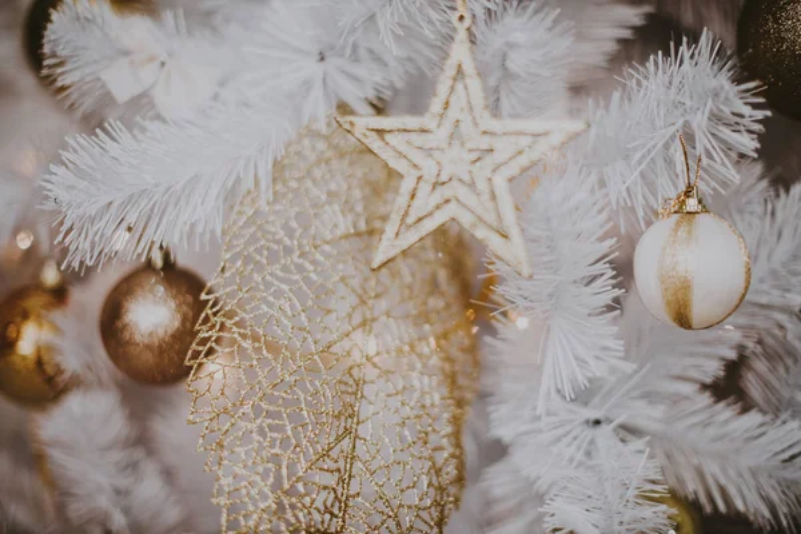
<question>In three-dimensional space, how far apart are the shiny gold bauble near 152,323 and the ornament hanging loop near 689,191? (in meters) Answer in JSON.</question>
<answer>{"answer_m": 0.290}</answer>
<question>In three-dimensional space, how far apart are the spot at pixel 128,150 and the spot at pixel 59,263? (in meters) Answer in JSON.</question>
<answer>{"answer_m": 0.226}</answer>
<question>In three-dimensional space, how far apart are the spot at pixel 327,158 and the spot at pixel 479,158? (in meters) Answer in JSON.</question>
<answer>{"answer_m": 0.073}</answer>
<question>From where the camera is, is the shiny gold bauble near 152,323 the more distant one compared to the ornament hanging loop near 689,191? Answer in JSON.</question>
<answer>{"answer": true}</answer>
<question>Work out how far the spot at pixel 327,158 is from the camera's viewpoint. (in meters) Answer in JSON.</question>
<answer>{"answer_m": 0.369}</answer>
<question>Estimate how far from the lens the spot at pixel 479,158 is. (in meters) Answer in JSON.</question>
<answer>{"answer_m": 0.352}</answer>
